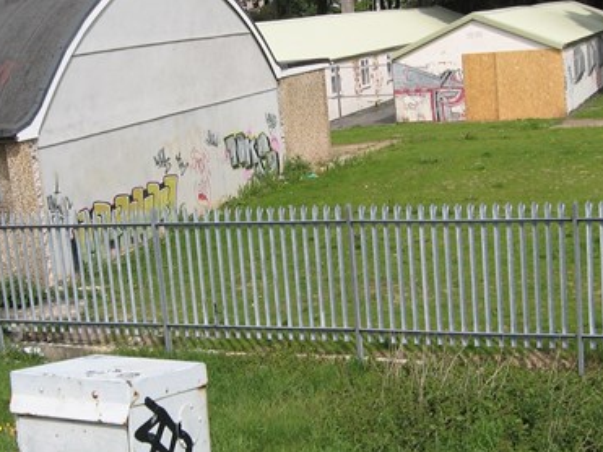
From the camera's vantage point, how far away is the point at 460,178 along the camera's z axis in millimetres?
21319

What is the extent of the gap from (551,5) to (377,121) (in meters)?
12.5

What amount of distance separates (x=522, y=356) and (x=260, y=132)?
43.6 feet

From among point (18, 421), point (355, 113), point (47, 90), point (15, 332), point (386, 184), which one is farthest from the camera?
point (355, 113)

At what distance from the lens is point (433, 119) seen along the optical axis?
34.5 m

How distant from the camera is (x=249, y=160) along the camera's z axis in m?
21.8

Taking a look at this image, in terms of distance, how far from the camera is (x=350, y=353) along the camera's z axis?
1038cm

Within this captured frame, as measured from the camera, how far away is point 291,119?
24.0 meters

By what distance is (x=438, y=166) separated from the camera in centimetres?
2296

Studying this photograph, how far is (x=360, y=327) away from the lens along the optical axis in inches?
401

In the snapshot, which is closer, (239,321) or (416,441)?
(416,441)

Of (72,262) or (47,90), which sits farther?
(47,90)

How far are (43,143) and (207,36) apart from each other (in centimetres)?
610

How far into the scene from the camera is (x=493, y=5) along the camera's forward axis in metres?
68.0

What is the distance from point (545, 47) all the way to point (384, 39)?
1298 cm

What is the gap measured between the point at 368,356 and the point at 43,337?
13.2 feet

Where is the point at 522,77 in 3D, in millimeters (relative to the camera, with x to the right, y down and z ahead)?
(6777, -4565, 33001)

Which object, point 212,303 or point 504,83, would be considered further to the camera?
point 504,83

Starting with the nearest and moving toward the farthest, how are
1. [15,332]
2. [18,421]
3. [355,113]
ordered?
[18,421], [15,332], [355,113]

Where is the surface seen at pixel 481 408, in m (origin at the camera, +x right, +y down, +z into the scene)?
(1.40, 1.42, 8.35)

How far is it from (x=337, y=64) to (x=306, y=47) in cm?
233

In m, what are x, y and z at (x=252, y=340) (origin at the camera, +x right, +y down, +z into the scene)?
(-0.49, 1.15, 10.99)

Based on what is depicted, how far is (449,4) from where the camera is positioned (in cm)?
7057
